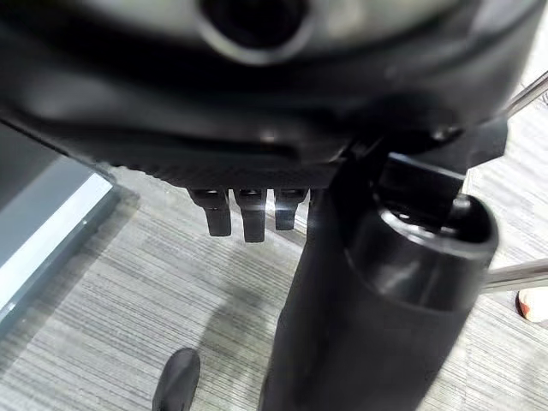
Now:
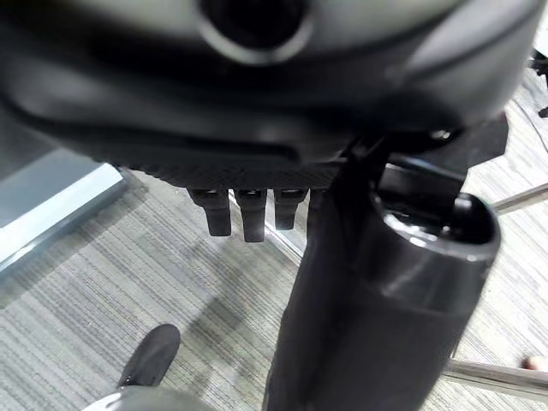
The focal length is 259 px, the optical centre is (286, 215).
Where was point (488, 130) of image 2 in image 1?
on the gripper
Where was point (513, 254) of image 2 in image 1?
[502, 178]
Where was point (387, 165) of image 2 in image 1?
on the gripper
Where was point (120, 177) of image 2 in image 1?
[108, 190]
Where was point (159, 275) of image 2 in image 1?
[171, 273]
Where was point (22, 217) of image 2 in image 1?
[27, 241]
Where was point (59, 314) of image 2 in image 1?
[87, 330]
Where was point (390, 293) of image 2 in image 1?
on the gripper
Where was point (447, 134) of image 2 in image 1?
on the gripper
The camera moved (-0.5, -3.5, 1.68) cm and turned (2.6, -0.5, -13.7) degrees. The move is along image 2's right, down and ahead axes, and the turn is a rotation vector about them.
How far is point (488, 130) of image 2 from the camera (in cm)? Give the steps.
In image 1: it moves with the camera, so can't triangulate
Depth ≈ 6.3 cm
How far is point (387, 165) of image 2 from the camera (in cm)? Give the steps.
In image 1: it moves with the camera, so can't triangulate
Depth ≈ 6.2 cm
